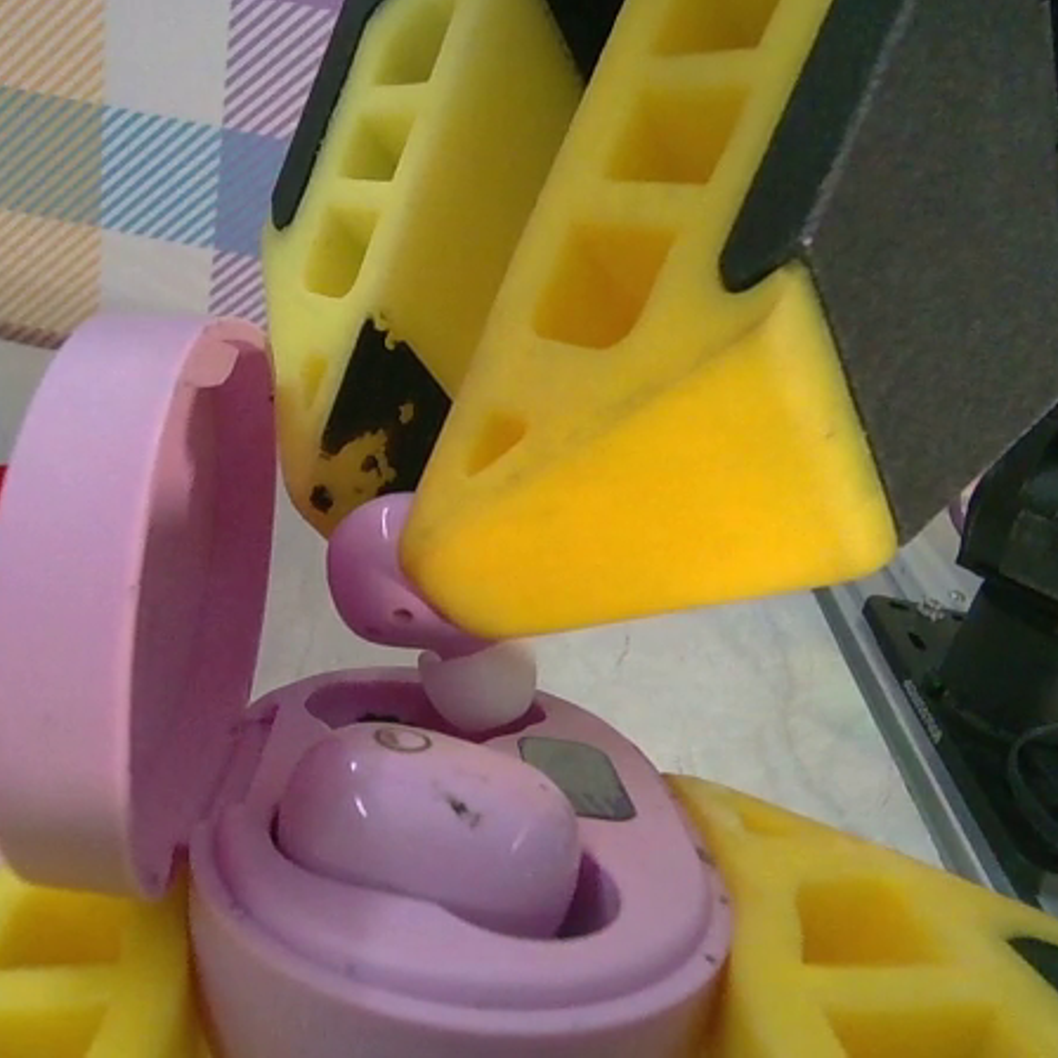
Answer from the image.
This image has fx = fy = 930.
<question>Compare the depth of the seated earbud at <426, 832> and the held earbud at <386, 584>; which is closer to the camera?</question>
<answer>seated earbud</answer>
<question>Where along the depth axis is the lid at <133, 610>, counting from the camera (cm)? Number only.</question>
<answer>4.7</answer>
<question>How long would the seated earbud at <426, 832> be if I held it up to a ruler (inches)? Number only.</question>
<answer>0.8</answer>
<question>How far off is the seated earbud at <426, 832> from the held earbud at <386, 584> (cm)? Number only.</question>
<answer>2.6</answer>
